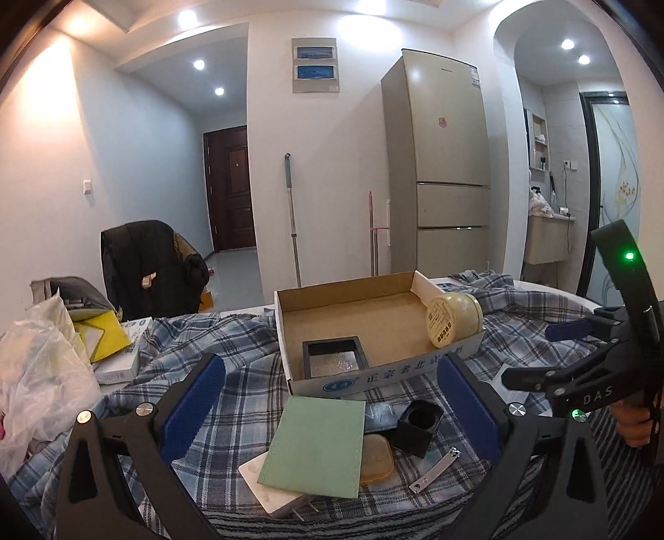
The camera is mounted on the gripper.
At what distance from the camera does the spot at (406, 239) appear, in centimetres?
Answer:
About 149.4 centimetres
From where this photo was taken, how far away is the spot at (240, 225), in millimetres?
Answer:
About 4081 millimetres
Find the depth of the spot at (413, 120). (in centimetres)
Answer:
About 109.1 centimetres
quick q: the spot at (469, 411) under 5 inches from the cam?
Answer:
Yep
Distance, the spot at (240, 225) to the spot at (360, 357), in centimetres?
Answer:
About 424.5 centimetres
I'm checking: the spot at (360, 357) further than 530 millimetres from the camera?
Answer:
Nope
